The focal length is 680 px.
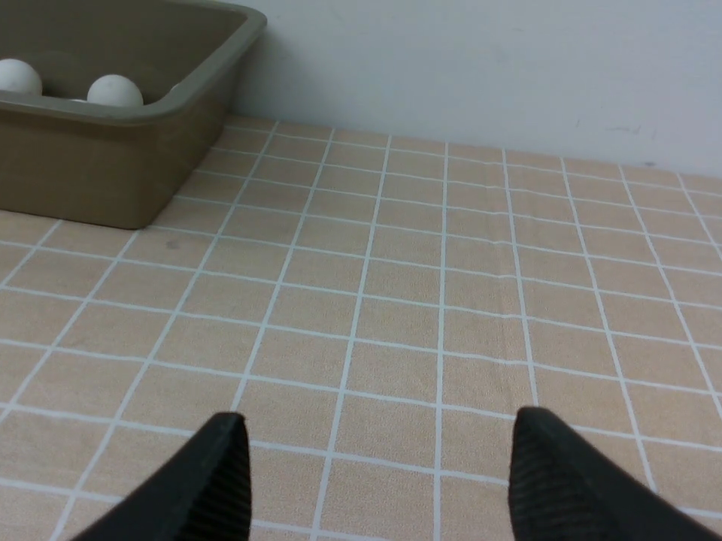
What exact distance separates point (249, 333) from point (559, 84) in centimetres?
34.5

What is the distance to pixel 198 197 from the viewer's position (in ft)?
1.57

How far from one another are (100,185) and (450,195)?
0.25m

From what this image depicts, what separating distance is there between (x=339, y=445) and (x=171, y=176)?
228 mm

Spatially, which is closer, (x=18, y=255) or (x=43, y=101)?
(x=43, y=101)

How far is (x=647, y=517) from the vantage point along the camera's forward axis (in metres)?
0.08

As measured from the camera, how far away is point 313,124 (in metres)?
0.60

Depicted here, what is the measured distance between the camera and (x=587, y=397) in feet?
1.15

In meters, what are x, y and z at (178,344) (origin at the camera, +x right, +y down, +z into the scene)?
(-0.095, 0.039, 0.354)

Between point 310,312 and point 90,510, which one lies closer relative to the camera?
point 90,510

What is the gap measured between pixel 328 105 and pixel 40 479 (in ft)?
1.31

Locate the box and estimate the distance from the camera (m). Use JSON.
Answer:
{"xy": [89, 173], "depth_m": 0.398}

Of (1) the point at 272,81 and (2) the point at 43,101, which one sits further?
(1) the point at 272,81

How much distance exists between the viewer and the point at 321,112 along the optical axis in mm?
594

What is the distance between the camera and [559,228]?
49.2 cm

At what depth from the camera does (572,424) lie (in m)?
0.33

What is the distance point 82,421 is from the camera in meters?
0.31

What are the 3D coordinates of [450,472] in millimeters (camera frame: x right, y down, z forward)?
(39, 90, 301)
